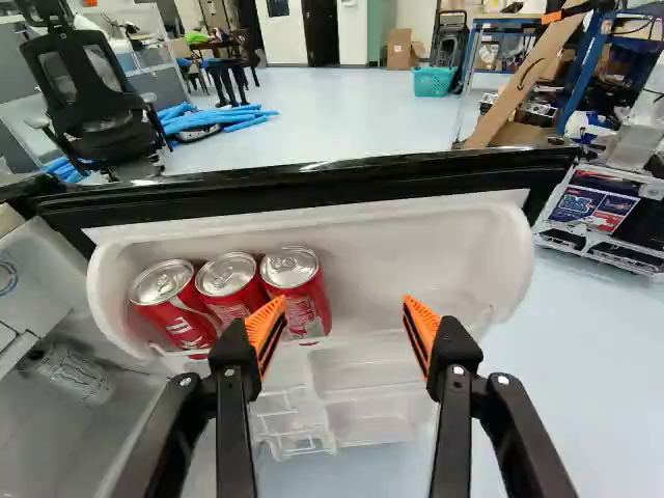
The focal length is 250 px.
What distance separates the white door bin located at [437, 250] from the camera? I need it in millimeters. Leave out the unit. 263
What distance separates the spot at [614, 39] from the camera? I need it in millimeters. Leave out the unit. 1120
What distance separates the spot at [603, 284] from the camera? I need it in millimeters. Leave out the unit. 1085
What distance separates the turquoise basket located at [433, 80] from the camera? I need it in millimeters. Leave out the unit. 3331
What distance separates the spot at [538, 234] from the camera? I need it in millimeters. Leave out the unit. 1183
